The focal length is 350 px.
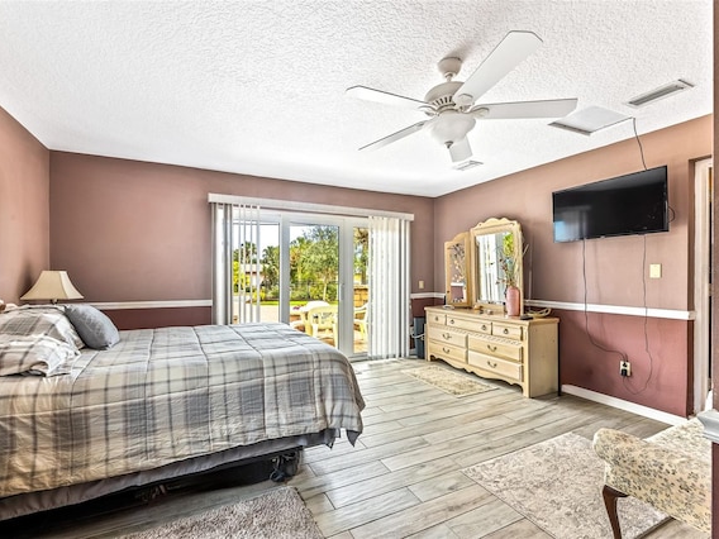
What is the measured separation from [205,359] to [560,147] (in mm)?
3720

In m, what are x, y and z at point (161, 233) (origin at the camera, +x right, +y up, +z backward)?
(-2.25, 0.41, -3.85)

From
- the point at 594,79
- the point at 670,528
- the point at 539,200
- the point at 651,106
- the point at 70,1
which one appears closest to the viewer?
the point at 70,1

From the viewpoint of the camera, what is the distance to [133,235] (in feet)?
12.2

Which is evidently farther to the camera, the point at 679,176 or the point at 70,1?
the point at 679,176

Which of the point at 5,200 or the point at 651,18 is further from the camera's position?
the point at 5,200

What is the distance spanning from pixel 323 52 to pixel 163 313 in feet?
10.7

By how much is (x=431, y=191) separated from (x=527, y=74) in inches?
125

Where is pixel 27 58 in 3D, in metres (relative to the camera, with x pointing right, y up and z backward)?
(-1.95, 1.23, -1.95)

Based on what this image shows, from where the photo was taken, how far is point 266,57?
199 centimetres

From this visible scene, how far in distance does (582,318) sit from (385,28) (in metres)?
3.42

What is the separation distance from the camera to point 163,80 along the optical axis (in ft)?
7.22

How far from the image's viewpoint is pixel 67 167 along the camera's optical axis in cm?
343

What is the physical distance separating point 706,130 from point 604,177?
768mm

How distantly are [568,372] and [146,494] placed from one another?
3945 millimetres

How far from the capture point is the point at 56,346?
6.12 ft

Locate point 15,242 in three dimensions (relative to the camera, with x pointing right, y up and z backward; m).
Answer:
(-2.81, 0.22, -2.71)

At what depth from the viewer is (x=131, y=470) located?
1.70 metres

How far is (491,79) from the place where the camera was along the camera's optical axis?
176 cm

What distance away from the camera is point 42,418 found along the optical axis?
155 centimetres

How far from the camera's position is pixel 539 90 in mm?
2417

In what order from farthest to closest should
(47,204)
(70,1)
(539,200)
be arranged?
(539,200), (47,204), (70,1)

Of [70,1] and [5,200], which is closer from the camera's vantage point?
[70,1]
